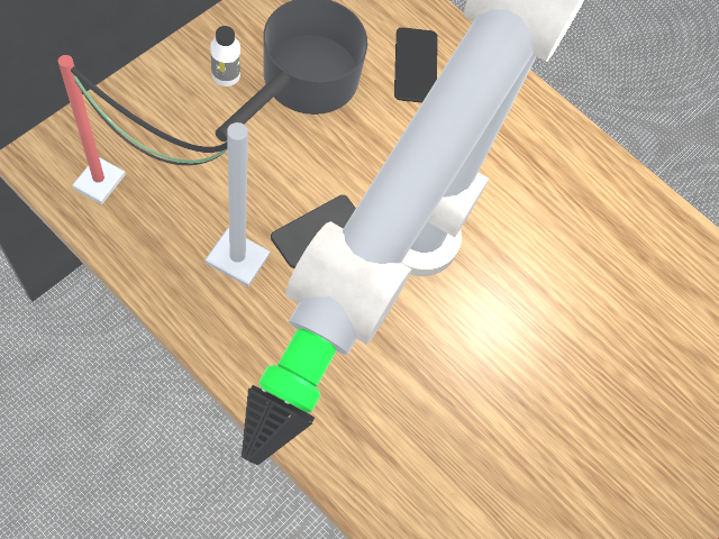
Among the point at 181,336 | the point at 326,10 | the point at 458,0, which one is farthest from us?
the point at 458,0

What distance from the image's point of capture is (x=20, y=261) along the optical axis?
81.32 inches

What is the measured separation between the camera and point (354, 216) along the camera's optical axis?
985 millimetres

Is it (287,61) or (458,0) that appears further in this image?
(458,0)

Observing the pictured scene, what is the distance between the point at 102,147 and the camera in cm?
145.0

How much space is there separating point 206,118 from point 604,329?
729 mm

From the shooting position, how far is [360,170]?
58.70 inches

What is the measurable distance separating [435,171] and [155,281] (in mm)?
574

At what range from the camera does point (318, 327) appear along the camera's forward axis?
3.133ft

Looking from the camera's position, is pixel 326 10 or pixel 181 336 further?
pixel 326 10

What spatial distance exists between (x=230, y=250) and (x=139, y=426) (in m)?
0.960

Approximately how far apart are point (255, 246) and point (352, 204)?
173mm

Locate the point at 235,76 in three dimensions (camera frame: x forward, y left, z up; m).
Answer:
(1.512, 0.207, 0.321)

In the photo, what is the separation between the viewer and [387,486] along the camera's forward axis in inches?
50.66

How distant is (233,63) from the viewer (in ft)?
4.836

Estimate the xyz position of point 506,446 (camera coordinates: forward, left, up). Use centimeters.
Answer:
(133.2, -21.5, -26.0)

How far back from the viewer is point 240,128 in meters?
1.071

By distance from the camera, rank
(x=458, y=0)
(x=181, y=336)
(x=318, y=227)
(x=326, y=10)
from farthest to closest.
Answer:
(x=458, y=0), (x=326, y=10), (x=318, y=227), (x=181, y=336)

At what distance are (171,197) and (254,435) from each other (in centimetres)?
58.5

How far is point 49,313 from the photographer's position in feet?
7.373

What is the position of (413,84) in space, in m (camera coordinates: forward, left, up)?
(1.563, -0.094, 0.319)

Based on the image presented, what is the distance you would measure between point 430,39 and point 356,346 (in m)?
0.590
